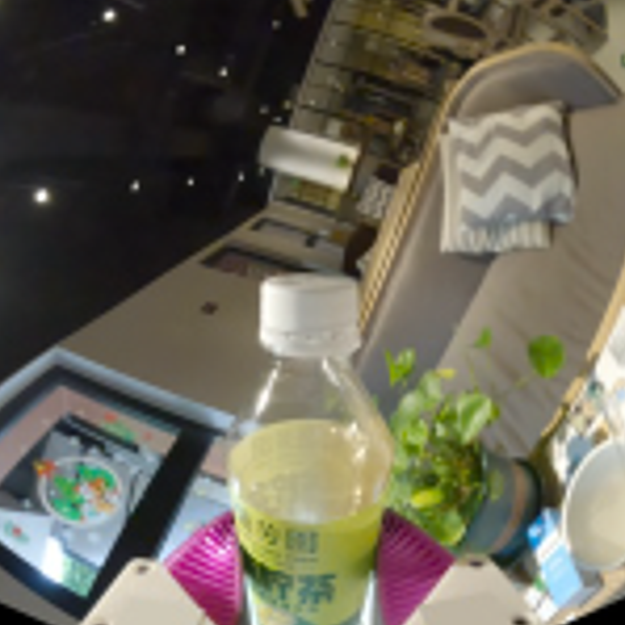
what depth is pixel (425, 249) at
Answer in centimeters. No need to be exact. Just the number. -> 123
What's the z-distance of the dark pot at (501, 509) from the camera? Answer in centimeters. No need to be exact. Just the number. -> 30
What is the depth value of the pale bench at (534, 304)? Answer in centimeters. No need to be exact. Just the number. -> 85
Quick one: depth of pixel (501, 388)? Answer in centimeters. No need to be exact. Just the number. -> 88
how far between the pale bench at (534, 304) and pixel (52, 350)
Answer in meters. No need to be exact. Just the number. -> 2.39
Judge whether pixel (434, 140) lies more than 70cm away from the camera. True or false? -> True.
